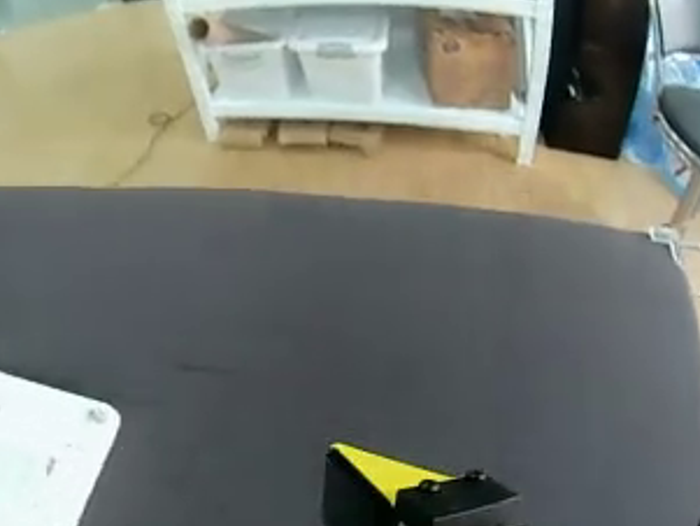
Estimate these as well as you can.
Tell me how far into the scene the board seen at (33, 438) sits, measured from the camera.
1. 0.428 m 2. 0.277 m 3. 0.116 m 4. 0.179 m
2
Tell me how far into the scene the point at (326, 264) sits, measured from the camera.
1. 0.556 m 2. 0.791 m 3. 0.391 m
3
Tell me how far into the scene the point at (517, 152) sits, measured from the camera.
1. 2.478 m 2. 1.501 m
2
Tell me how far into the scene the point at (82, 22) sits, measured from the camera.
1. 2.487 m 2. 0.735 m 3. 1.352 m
1
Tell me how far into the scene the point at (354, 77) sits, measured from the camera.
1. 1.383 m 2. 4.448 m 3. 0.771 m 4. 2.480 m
1
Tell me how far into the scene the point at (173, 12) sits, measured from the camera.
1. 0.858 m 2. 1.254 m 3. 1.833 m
2
